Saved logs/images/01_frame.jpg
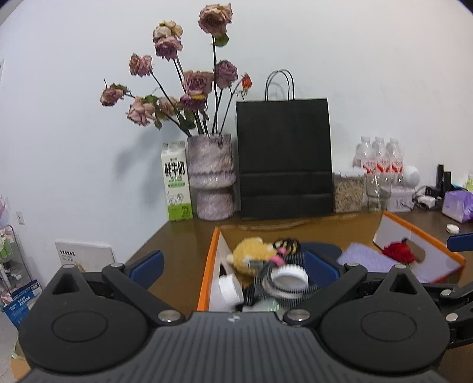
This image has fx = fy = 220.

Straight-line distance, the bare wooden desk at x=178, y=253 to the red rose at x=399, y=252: 40.8 cm.
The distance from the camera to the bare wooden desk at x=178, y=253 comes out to 44.0 cm.
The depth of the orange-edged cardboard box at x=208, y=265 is 25.1 cm.
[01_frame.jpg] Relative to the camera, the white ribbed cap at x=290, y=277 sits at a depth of 22.1 cm.
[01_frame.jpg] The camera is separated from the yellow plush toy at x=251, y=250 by 32.1 cm.
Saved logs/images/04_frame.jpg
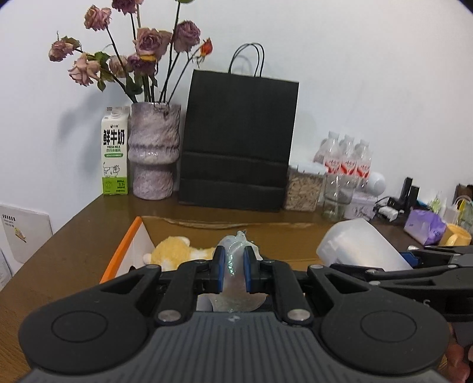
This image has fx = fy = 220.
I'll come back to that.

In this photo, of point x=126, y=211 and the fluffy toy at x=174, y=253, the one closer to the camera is the fluffy toy at x=174, y=253.
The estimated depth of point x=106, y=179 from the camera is 51.4 cm.
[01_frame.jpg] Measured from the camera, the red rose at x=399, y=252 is 24.6 cm away.
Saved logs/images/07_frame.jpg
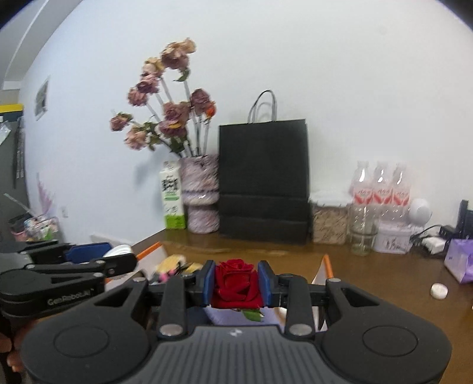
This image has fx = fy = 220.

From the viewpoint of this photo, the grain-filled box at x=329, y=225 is 54.5 cm away.
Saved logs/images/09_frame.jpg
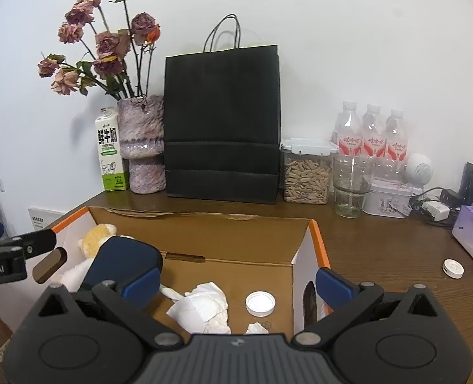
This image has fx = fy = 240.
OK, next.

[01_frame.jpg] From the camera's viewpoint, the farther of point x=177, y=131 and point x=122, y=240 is point x=122, y=240.
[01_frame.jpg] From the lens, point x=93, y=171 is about 76.1 cm away.
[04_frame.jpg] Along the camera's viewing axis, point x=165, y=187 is 54.6 cm out.
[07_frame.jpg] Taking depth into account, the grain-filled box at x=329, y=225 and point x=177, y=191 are 48.9 cm apart.
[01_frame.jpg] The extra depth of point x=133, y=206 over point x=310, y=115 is 23.7 cm.
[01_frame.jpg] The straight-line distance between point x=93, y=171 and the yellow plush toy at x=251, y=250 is 77.0 cm.
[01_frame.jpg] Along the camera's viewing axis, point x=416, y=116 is 58.1 cm out.
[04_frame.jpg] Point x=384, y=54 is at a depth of 51.3 cm.
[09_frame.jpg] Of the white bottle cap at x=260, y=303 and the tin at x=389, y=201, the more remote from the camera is the tin.
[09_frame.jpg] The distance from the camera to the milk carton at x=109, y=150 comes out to 57.9 cm.
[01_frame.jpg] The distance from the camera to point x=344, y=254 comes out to 26.1 cm.
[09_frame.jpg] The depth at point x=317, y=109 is 52.8 cm.
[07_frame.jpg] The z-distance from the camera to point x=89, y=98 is 91.0 cm.
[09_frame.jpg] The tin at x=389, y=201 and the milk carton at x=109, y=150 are 68.7 cm apart.
